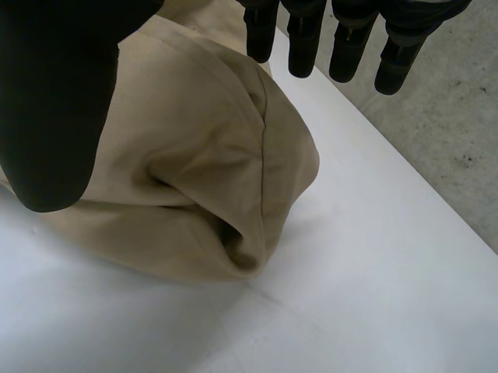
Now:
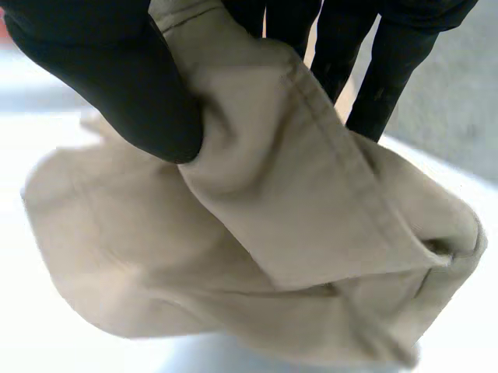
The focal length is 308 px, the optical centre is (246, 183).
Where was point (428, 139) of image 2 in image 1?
[423, 154]
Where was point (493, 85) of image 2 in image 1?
out of view
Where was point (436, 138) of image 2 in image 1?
[431, 155]
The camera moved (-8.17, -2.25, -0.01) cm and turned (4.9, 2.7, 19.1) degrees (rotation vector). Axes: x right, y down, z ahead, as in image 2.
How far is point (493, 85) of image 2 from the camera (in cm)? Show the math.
Match in image 1: out of view, so can't triangulate
Depth by eye ≈ 52.9 cm
